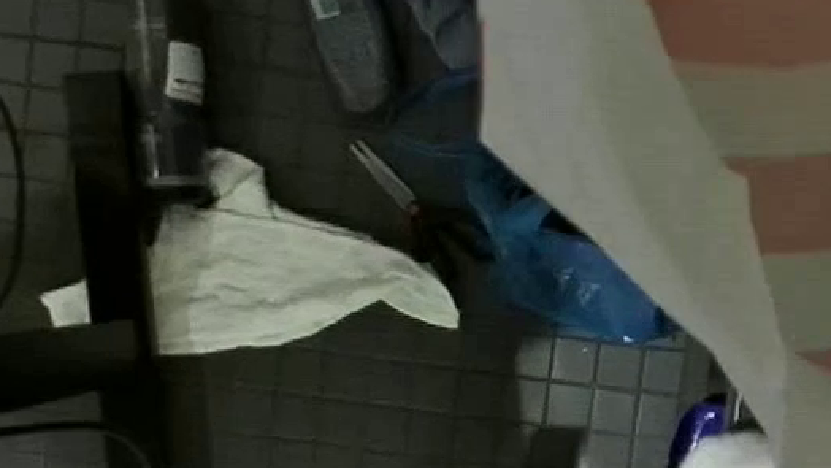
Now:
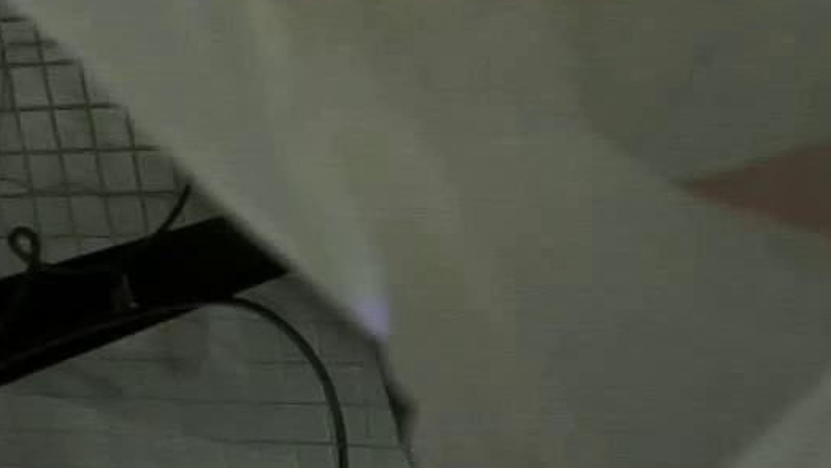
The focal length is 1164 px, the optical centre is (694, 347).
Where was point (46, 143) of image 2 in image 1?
out of view
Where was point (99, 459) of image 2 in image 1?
out of view
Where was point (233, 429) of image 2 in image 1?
out of view
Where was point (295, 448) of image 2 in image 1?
out of view
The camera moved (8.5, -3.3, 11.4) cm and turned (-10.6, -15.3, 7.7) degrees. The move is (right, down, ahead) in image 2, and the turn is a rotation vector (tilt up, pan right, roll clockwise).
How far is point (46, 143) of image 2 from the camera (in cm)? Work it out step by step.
In image 1: out of view, so can't triangulate
Depth: about 137.1 cm
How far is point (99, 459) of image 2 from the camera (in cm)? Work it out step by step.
In image 1: out of view, so can't triangulate
Depth: about 146.4 cm
